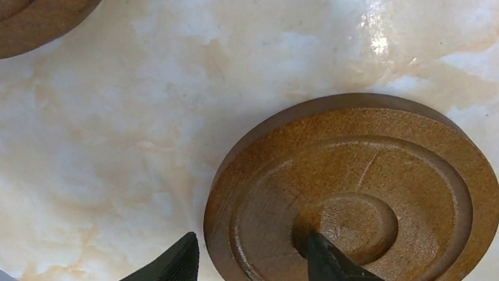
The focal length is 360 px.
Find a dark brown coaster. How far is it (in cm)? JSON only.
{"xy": [358, 168], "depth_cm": 12.4}
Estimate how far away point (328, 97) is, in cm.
11.6
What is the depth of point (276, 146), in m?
0.12
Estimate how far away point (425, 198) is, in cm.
13.0
